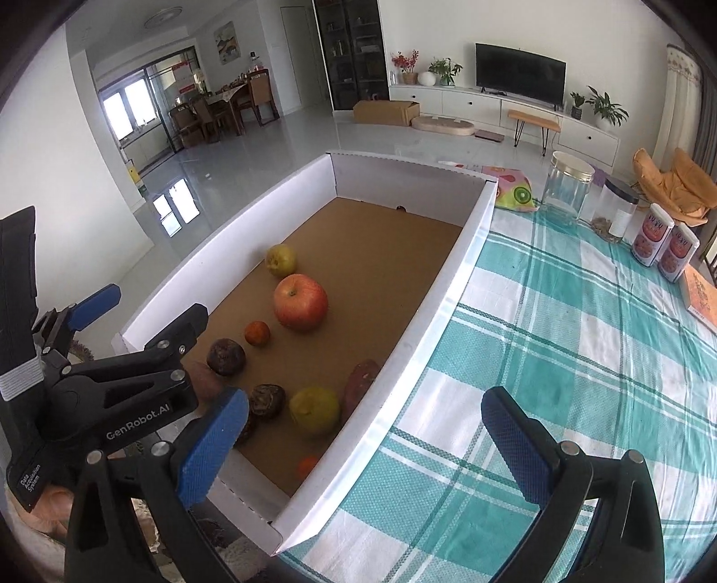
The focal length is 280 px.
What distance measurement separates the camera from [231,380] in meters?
0.297

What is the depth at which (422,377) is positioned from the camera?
28.0 cm

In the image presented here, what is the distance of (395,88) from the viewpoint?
2.342 metres

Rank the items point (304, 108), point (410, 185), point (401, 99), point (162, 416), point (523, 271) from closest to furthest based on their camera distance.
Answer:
point (162, 416) < point (523, 271) < point (410, 185) < point (401, 99) < point (304, 108)

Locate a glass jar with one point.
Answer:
(567, 188)

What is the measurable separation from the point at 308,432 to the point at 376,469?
7.5cm

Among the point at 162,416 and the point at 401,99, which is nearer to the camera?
the point at 162,416

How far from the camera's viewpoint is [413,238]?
1.371 ft

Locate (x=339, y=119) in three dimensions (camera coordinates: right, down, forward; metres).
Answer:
(-0.228, -2.048, 2.841)

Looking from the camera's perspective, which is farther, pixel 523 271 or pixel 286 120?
pixel 286 120

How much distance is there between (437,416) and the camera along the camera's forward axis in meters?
0.250

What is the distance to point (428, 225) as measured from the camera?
43.4cm

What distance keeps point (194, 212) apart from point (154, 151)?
11.023 ft

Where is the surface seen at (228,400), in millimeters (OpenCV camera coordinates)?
(-50, 41, 91)

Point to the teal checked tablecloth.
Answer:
(584,341)

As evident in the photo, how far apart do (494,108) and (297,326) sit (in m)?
2.748

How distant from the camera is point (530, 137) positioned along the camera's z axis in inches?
74.44

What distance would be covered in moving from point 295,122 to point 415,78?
1682 millimetres

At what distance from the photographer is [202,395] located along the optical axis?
0.264m
